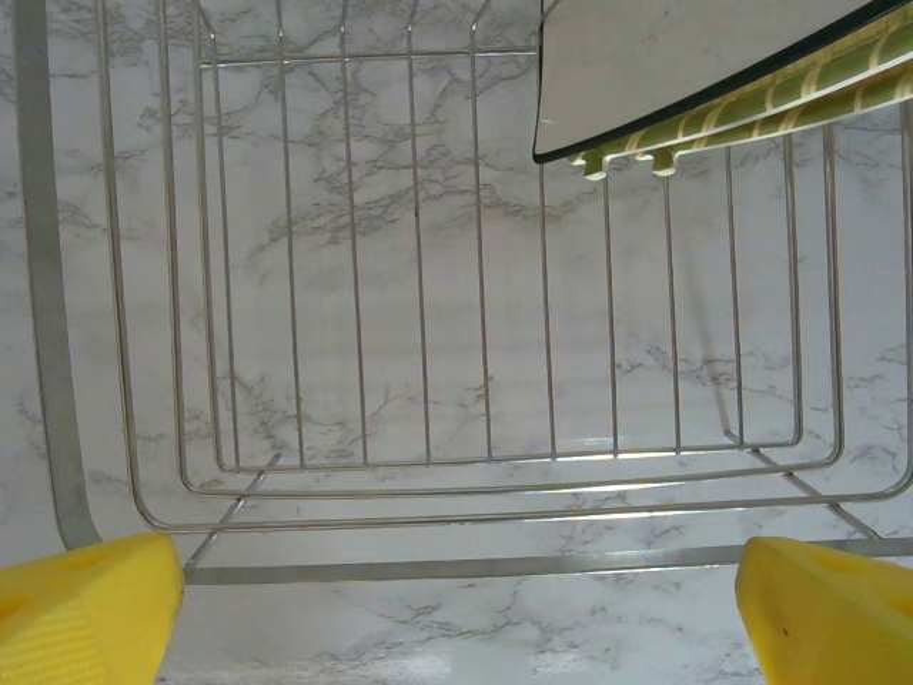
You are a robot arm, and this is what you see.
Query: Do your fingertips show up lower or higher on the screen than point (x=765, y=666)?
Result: higher
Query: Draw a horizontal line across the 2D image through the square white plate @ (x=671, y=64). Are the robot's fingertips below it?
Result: yes
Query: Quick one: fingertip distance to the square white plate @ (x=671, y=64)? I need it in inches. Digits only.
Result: 7.4
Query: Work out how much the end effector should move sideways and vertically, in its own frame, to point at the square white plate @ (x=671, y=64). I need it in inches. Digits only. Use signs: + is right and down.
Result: 2.9, -3.2
